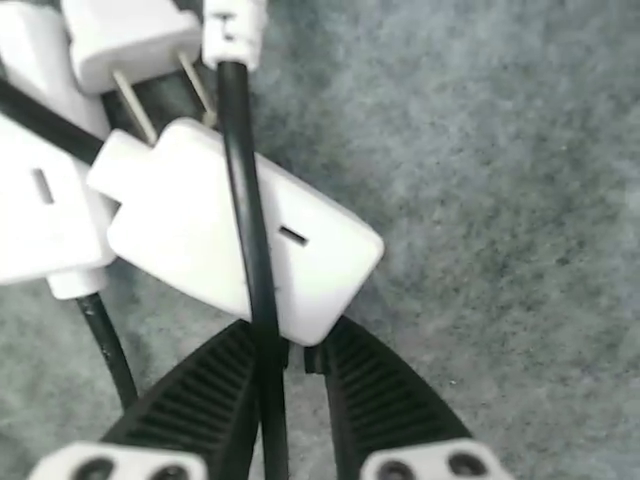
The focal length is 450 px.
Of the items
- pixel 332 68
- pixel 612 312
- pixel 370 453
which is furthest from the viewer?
pixel 612 312

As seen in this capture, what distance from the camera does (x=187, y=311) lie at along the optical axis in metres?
0.12

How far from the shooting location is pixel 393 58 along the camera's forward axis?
0.10 m

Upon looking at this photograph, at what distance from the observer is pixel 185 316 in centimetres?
11.6

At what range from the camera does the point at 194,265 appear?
0.09m

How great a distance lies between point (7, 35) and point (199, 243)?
50 millimetres

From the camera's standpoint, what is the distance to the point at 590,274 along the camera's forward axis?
0.11m

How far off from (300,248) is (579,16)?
0.08 meters

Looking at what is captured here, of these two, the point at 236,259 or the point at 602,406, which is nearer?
the point at 236,259

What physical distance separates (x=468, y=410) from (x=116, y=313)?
0.310ft

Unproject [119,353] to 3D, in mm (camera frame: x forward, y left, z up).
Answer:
(109, 50, -27)

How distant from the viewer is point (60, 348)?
4.48 inches

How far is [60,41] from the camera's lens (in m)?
0.09

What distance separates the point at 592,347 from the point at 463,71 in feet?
0.26

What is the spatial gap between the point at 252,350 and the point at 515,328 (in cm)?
6.6

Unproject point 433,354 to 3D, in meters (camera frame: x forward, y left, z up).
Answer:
(0.115, -0.026, -0.029)

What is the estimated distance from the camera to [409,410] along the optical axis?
0.08 meters

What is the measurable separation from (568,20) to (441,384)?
8.9cm

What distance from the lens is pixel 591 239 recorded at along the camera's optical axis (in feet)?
0.36

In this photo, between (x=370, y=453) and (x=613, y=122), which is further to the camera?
(x=613, y=122)

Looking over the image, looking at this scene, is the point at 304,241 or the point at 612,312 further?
the point at 612,312

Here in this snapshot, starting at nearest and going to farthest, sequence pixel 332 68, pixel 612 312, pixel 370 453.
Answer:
pixel 370 453 < pixel 332 68 < pixel 612 312

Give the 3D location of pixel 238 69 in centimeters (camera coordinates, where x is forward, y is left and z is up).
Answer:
(7.7, 1.6, 2.9)
